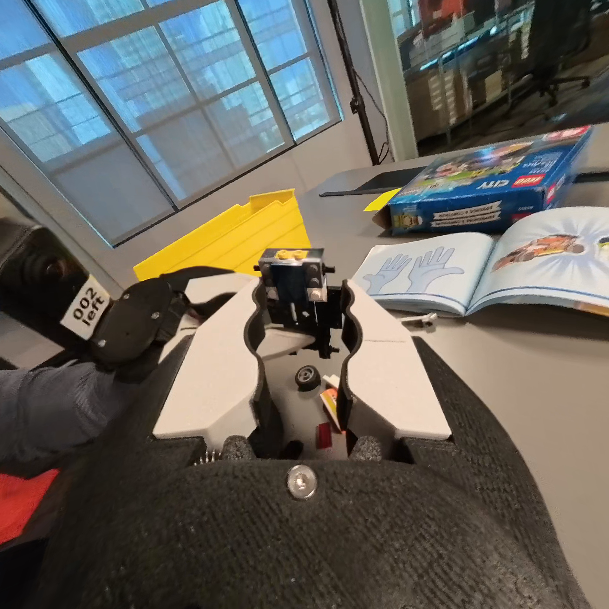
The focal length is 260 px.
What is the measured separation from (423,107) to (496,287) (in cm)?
391.0

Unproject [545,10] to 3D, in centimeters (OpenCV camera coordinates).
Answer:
(207.8, -253.8, 220.6)

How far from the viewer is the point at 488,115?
317.5 centimetres

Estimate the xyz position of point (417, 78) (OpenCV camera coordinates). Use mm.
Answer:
(1289, -2572, 2904)

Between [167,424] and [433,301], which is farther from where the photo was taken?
[433,301]

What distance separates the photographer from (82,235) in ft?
7.58

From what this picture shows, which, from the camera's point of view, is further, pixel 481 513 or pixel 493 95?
pixel 493 95

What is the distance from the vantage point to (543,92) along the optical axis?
8.700ft

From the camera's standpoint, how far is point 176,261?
51.6 centimetres

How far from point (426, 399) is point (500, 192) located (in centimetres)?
26.3

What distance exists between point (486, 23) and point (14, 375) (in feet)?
15.57

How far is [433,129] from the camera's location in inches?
122.47

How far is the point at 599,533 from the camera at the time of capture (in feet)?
0.32

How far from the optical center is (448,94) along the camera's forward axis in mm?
2927

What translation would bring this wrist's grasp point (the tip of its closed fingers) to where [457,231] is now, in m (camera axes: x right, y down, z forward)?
(0.173, -0.069, 0.136)

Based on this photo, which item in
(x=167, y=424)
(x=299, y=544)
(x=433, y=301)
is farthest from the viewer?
(x=433, y=301)

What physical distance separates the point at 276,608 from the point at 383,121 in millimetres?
3747

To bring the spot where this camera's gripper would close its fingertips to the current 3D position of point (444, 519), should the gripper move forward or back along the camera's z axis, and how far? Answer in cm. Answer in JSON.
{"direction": "back", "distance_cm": 10.8}

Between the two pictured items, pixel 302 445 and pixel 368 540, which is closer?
pixel 368 540

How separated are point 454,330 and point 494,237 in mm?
131

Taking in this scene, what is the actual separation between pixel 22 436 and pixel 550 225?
484mm

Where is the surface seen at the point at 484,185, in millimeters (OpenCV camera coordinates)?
(184, -121, 261)

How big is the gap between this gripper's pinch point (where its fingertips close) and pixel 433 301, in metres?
0.12

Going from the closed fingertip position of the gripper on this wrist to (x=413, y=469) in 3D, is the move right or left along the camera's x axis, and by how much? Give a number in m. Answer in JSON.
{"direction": "right", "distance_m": 0.023}

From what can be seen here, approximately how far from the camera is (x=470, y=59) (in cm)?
301.0

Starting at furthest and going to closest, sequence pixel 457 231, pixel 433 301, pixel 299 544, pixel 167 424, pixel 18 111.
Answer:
pixel 18 111 → pixel 457 231 → pixel 433 301 → pixel 167 424 → pixel 299 544

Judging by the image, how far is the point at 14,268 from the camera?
127 millimetres
